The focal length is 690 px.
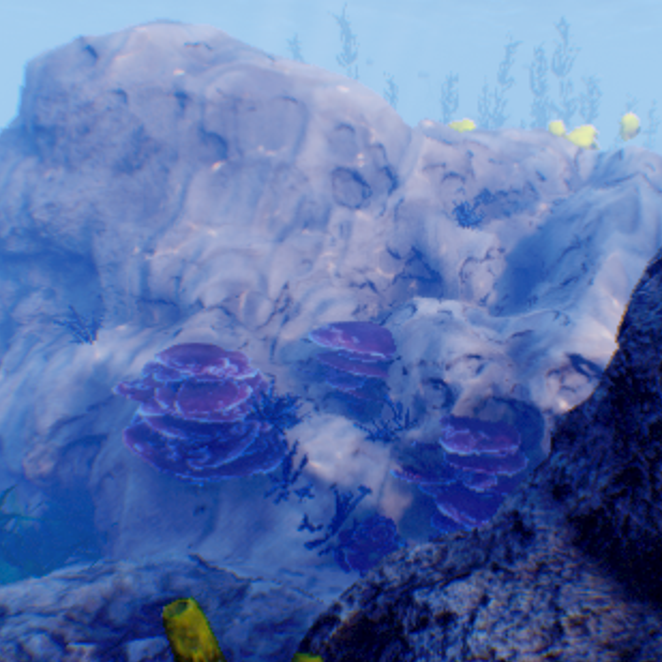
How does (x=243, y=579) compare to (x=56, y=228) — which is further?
(x=56, y=228)

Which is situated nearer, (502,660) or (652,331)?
(502,660)

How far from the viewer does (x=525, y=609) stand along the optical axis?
2130mm

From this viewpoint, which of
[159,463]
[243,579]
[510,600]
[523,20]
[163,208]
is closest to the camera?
[510,600]

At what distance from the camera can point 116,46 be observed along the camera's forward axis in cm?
974

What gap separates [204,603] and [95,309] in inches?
255

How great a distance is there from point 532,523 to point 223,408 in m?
4.23

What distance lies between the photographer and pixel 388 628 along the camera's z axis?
7.65 feet

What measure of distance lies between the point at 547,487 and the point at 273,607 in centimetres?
242

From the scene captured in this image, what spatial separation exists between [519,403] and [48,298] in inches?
279

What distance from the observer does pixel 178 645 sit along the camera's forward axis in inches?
77.7

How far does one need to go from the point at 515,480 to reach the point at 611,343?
1686 millimetres

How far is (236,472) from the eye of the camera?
6.21 meters

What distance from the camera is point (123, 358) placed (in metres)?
8.65

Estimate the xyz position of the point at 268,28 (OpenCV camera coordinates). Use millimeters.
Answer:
(-6088, -31810, 72449)

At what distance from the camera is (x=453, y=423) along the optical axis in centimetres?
665

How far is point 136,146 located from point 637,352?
28.3 ft

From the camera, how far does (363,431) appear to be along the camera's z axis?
727cm

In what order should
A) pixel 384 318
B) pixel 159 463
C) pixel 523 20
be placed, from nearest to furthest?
1. pixel 159 463
2. pixel 384 318
3. pixel 523 20

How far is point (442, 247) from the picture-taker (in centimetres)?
882

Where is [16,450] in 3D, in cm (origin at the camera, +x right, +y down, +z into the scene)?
(-390, 150, 937)

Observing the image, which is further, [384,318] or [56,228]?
[56,228]

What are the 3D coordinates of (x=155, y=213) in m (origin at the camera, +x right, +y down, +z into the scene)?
(-2.32, -1.62, 9.70)
